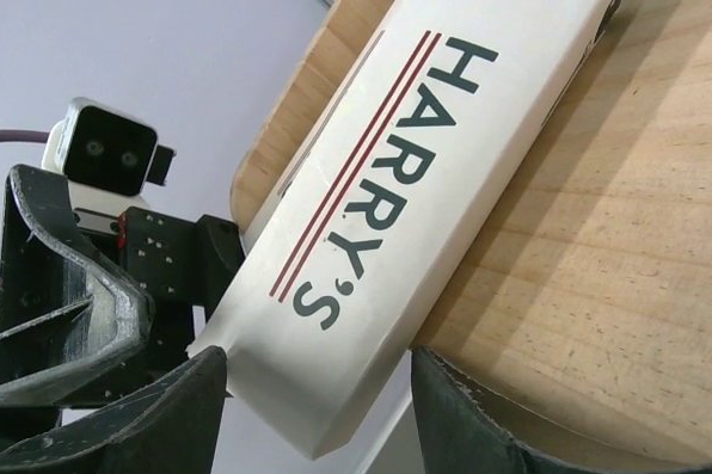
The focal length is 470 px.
Question: With 10 mm more along my pointing direction, would I still be short of the white box at (425, 203)? Format: JSON
Answer: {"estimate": true}

Question: Would the gripper have to move left or right to meet the white box at (425, 203)? Format: JSON
Answer: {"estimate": "right"}

